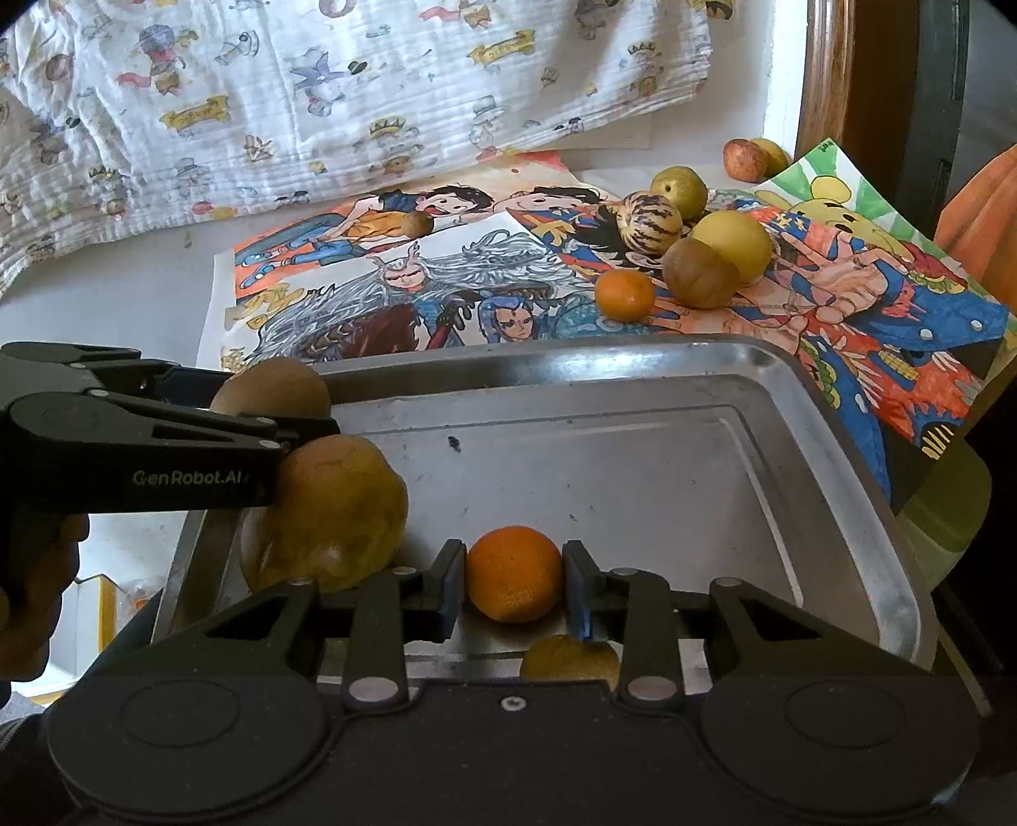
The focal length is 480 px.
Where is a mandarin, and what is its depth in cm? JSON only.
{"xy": [513, 575], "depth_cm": 12.9}
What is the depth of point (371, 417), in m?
0.232
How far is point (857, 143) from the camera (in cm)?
44.1
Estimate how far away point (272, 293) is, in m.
0.320
